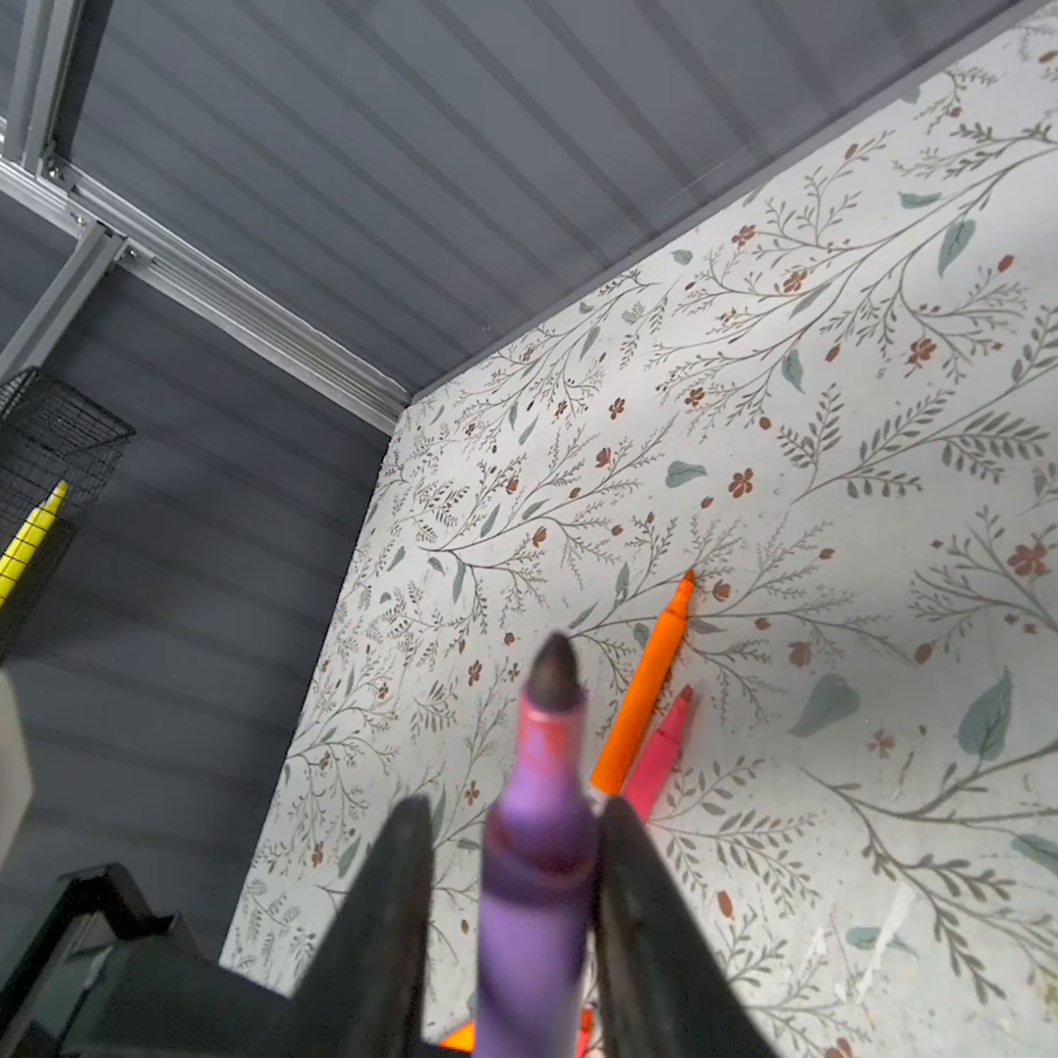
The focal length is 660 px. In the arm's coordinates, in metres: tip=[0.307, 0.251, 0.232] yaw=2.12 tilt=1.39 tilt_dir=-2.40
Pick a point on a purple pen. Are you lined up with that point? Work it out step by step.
Purple pen: at (538, 833)
Going straight down, the gripper lands at: (1053, 1036)
Error right in the picture ≈ 0.018 m, ignoring height (the point only appears left of the landing spot because of the viewpoint)
Error up in the picture ≈ -0.007 m, ignoring height (the point only appears above the landing spot because of the viewpoint)
Picture right, in the arm's axes = (cos(yaw), sin(yaw)) = (cos(2.12), sin(2.12)) = (-0.522, 0.853)
Picture up, in the arm's axes = (-sin(yaw), cos(yaw)) = (-0.853, -0.522)
Move = error right × picture right + error up × picture up = 0.018 × (-0.522, 0.853) + (-0.007) × (-0.853, -0.522) = (-0.003, 0.019) m
New position = tip + move = (0.307, 0.251) + (-0.003, 0.019) = (0.304, 0.270) m
Length of the move = √((-0.003)² + 0.019²) = 0.019 m
Lined up (within 0.02 m)? 0.019 < 0.02, so yes
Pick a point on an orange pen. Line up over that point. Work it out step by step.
Orange pen: at (662, 645)
Going straight down, the gripper lands at: (1053, 1036)
Error right in the picture ≈ -0.095 m
Error up in the picture ≈ 0.163 m
Picture right, in the arm's axes = (cos(yaw), sin(yaw)) = (cos(2.12), sin(2.12)) = (-0.522, 0.853)
Picture up, in the arm's axes = (-sin(yaw), cos(yaw)) = (-0.853, -0.522)
Move = error right × picture right + error up × picture up = -0.095 × (-0.522, 0.853) + 0.163 × (-0.853, -0.522) = (-0.089, -0.166) m
New position = tip + move = (0.307, 0.251) + (-0.089, -0.166) = (0.218, 0.085) m
Length of the move = √((-0.089)² + (-0.166)²) = 0.188 m
Lined up before moving (within 0.02 m)? 0.188 ≥ 0.02, so no
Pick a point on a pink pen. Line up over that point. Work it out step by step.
Pink pen: at (662, 748)
Going straight down, the gripper lands at: (1053, 1036)
Error right in the picture ≈ -0.109 m
Error up in the picture ≈ 0.116 m
Picture right, in the arm's axes = (cos(yaw), sin(yaw)) = (cos(2.12), sin(2.12)) = (-0.522, 0.853)
Picture up, in the arm's axes = (-sin(yaw), cos(yaw)) = (-0.853, -0.522)
Move = error right × picture right + error up × picture up = -0.109 × (-0.522, 0.853) + 0.116 × (-0.853, -0.522) = (-0.042, -0.154) m
New position = tip + move = (0.307, 0.251) + (-0.042, -0.154) = (0.265, 0.097) m
Length of the move = √((-0.042)² + (-0.154)²) = 0.160 m
Lined up before moving (within 0.02 m)? 0.160 ≥ 0.02, so no
